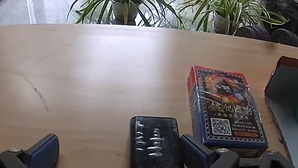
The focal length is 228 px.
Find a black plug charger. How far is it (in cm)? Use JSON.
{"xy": [156, 152], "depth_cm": 15.1}
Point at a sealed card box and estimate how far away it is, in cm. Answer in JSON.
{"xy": [227, 112], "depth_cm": 18.5}
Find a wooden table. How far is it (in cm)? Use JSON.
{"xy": [75, 76], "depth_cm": 24.7}
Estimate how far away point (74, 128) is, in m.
0.20
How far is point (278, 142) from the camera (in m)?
0.19
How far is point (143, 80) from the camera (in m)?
0.25
